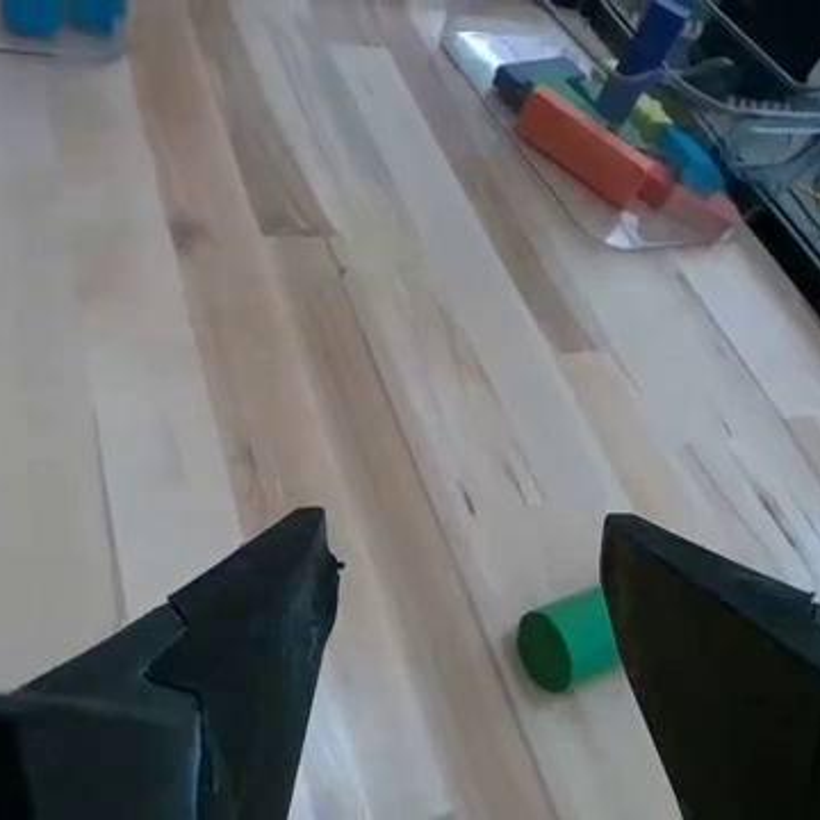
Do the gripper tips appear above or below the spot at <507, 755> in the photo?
above
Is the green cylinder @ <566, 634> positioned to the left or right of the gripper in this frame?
right
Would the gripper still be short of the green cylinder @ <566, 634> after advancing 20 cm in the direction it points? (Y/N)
N
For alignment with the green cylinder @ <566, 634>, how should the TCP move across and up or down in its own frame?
right by 4.5 cm, then down by 10.4 cm
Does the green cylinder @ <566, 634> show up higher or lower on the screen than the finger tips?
lower
